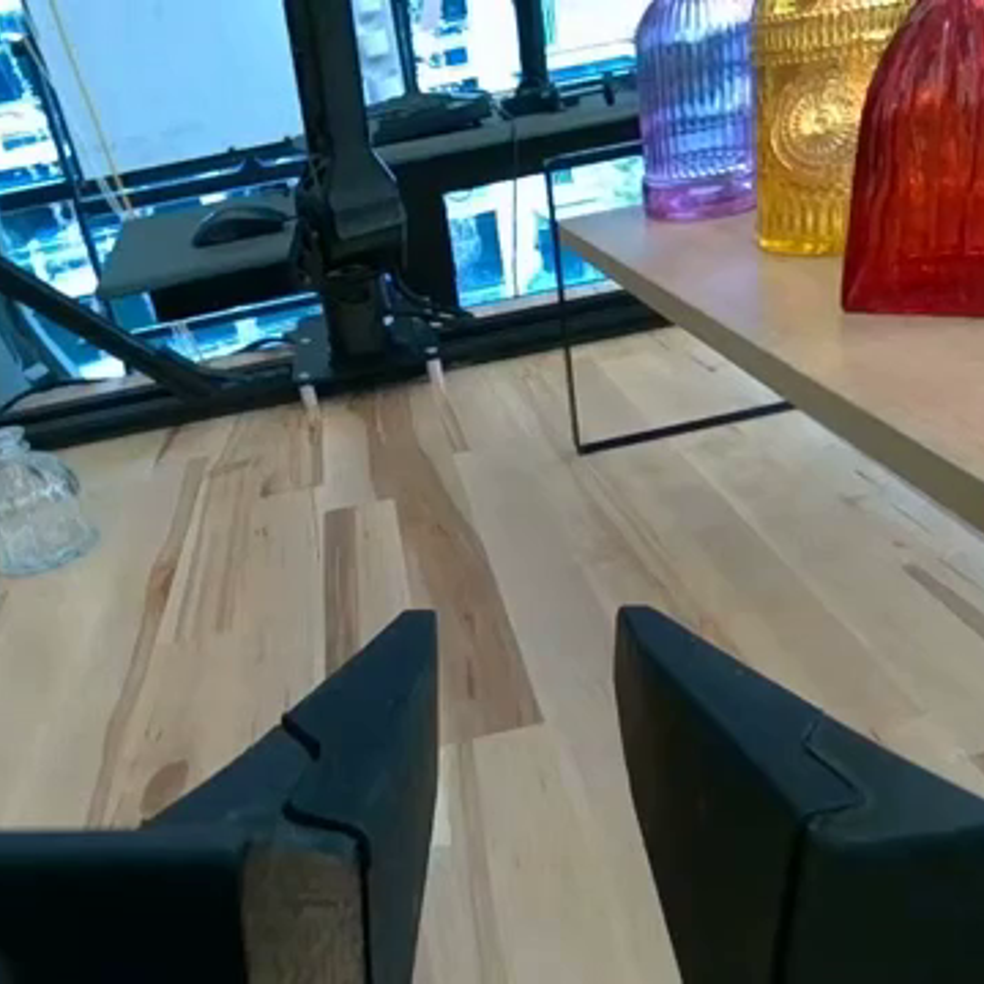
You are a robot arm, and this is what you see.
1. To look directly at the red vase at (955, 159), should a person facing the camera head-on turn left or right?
left
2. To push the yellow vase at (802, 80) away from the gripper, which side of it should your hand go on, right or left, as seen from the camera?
left
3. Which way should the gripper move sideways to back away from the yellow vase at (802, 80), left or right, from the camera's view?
left
